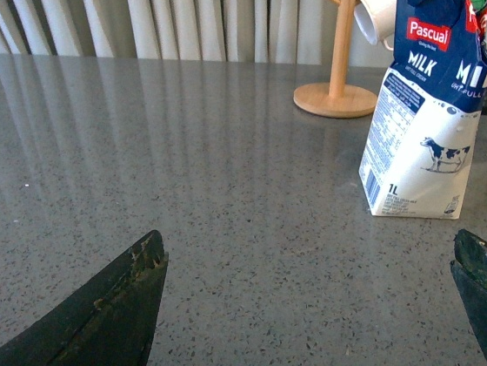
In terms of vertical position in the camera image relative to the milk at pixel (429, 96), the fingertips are further down.
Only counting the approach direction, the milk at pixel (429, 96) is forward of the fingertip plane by 153 millimetres.
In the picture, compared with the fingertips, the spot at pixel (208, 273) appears lower.
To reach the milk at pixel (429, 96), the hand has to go right.
